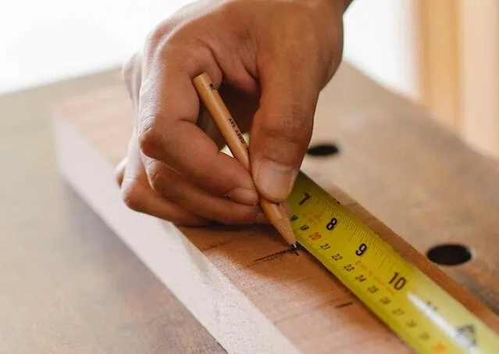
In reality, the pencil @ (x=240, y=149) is 0.7 cm wide.
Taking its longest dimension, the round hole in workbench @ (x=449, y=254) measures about 2.2 cm.
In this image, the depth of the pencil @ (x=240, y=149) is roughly 61.9 cm.
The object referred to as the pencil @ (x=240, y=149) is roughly 8.9 cm long.
